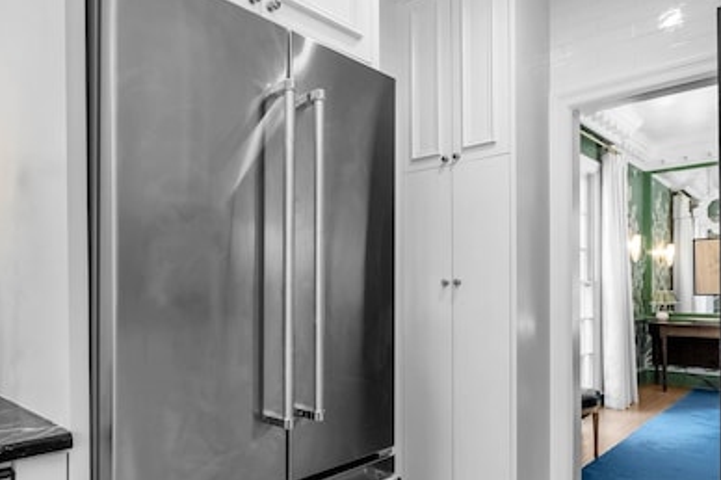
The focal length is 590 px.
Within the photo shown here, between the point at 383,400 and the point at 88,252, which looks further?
the point at 383,400

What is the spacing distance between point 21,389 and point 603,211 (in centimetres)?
572

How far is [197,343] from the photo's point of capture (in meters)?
1.20

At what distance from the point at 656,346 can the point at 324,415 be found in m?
6.66

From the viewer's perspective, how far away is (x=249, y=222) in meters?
1.32

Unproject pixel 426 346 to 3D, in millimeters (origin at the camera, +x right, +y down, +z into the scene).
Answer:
(326, 555, 3057)

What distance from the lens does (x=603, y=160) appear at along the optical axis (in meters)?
6.07

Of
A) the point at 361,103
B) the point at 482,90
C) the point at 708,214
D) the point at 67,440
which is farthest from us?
the point at 708,214

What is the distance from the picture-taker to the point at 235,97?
1299 mm

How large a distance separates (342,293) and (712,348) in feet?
21.7

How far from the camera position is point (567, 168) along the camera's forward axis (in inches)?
122

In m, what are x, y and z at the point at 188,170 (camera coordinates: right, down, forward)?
(-0.36, -0.15, 1.20)

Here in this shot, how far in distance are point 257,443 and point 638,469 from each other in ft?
11.3

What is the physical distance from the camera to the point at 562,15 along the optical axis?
10.4 feet

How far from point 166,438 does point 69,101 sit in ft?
2.31

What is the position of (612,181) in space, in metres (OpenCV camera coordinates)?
(2.40, -0.55, 6.07)

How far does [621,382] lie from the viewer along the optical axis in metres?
5.88

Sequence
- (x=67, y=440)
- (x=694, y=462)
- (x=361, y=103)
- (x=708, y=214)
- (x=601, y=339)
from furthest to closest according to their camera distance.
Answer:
(x=708, y=214)
(x=601, y=339)
(x=694, y=462)
(x=361, y=103)
(x=67, y=440)

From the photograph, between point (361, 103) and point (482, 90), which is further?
point (482, 90)

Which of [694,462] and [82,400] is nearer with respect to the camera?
[82,400]

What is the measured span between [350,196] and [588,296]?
4.76 meters

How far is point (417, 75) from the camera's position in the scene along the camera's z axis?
10.4 feet

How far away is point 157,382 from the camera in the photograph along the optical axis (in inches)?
44.5
